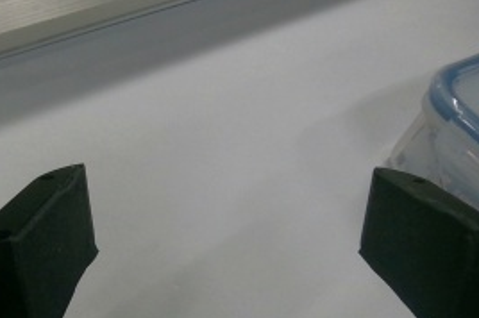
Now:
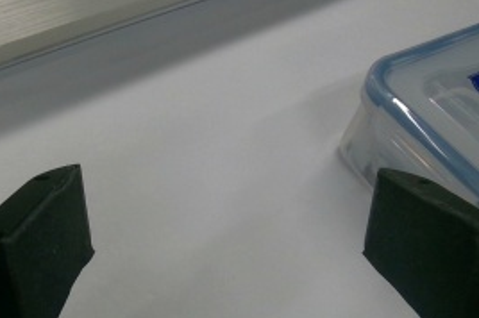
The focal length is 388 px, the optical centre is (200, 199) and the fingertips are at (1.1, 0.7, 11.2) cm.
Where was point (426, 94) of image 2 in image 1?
out of view
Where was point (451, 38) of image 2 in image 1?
out of view
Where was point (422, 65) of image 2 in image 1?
out of view
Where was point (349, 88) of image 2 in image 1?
[402, 95]
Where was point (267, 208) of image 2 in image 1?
[298, 213]
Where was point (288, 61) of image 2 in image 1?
[334, 66]
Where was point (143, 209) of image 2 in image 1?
[154, 208]
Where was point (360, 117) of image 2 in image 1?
[416, 128]
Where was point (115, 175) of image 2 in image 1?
[128, 171]
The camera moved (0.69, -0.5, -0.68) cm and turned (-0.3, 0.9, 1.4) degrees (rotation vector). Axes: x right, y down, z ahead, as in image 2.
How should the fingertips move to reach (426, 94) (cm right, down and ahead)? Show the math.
Match in image 1: out of view, so can't triangulate
Depth ≈ 15.5 cm
Right of the camera = (x − centre x) × depth ÷ focal length = (426 − 200) × 15.5 ÷ 388 = 9.0 cm
Down from the camera = (y − centre y) × depth ÷ focal length = (94 − 199) × 15.5 ÷ 388 = -4.2 cm
From the fingertips = (right, down, depth) − fingertips = (9.0, -4.2, 15.5) − (1.1, 0.7, 11.2) = (7.9, -4.9, 4.3) cm
Is that point where the fingertips would close? no
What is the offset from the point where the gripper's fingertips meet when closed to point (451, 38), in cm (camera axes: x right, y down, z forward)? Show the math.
Match in image 1: out of view, so can't triangulate
Depth ≈ 17.7 cm
Right of the camera ≈ 11.6 cm
Down from the camera ≈ -7.4 cm
From the fingertips = (right, down, depth) − fingertips = (11.6, -7.4, 17.7) − (1.1, 0.7, 11.2) = (10.5, -8.1, 6.5) cm
Is that point where the fingertips would close? no
